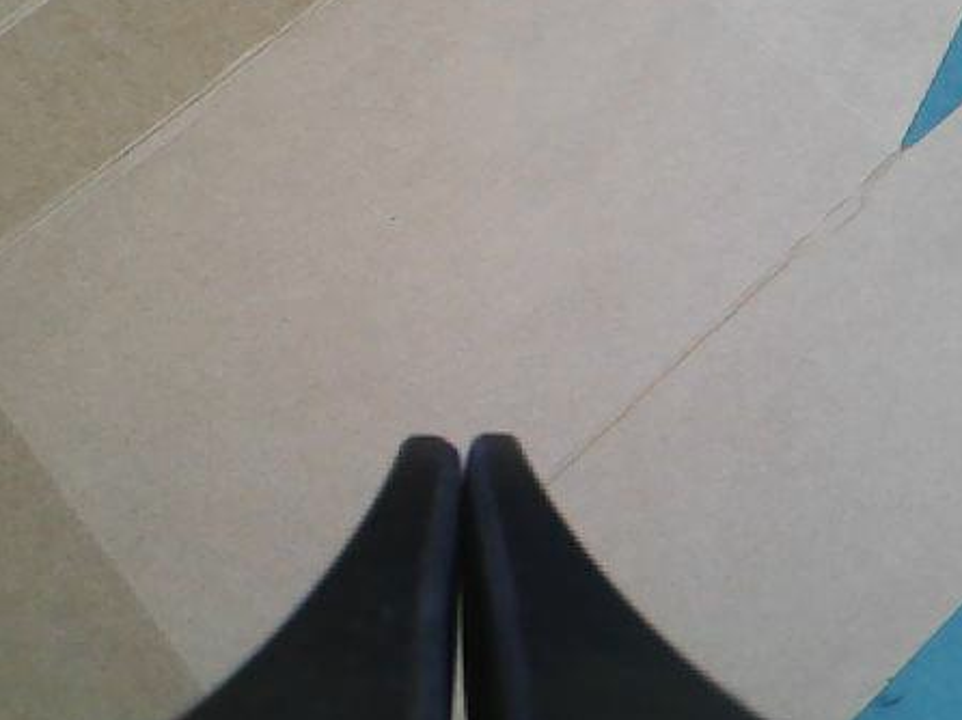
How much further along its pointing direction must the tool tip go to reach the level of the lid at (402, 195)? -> 24.3cm
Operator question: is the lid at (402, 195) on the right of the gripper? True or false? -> false
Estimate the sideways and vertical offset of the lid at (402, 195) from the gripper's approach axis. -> left 1.7cm / down 4.4cm
